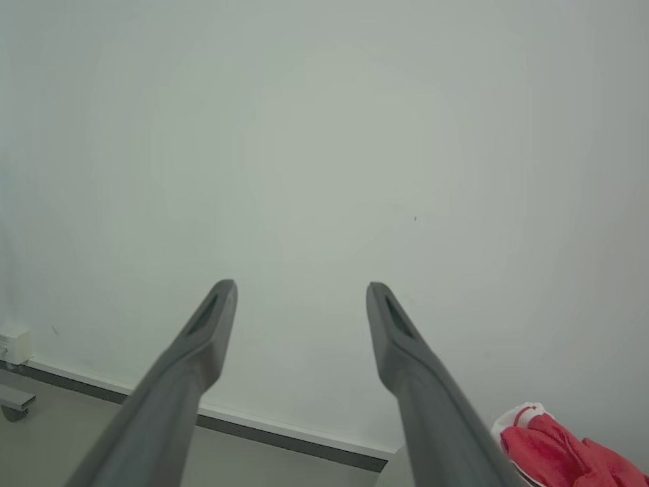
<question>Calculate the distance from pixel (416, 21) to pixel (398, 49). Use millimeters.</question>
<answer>47 mm</answer>
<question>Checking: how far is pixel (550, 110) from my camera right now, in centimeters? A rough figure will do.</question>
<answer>56 cm</answer>
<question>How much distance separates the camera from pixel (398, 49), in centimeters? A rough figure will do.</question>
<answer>58 cm</answer>
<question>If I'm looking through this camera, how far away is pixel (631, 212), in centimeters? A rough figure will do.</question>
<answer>56 cm</answer>
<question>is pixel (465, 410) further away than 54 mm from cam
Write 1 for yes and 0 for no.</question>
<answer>1</answer>
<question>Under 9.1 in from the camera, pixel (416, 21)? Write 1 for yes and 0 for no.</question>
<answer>0</answer>
